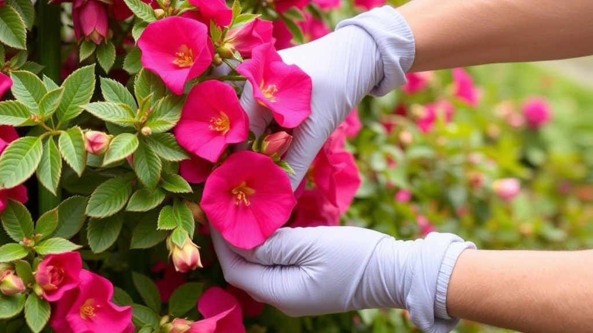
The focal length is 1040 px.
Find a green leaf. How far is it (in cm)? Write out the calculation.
Location: (76, 92)
Endpoints: (61, 122), (91, 65)
Size in pixels = √((91 − 61)² + (122 − 65)²) = 64 px
True size ≈ 4.8 cm
Depth = focal length × true size ÷ size in pixels = 1040 × 4.8 ÷ 64 = 78.0 cm
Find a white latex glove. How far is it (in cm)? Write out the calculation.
Location: (340, 77)
Endpoints: (256, 136), (402, 18)
Size in pixels = √((402 − 256)² + (136 − 18)²) = 188 px
True size ≈ 15.9 cm
Depth = focal length × true size ÷ size in pixels = 1040 × 15.9 ÷ 188 = 88.0 cm
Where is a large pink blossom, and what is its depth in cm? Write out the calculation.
Location: (248, 198)
Endpoints: (237, 245), (257, 153)
Size in pixels = √((257 − 237)² + (245 − 153)²) = 94 px
True size ≈ 7.3 cm
Depth = focal length × true size ÷ size in pixels = 1040 × 7.3 ÷ 94 = 80.8 cm
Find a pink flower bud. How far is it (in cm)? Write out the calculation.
Location: (185, 256)
Endpoints: (168, 240), (201, 267)
Size in pixels = √((201 − 168)² + (267 − 240)²) = 43 px
True size ≈ 3.1 cm
Depth = focal length × true size ÷ size in pixels = 1040 × 3.1 ÷ 43 = 75.0 cm
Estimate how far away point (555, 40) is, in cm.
94.1
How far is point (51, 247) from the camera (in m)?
0.75
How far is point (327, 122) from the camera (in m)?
0.85
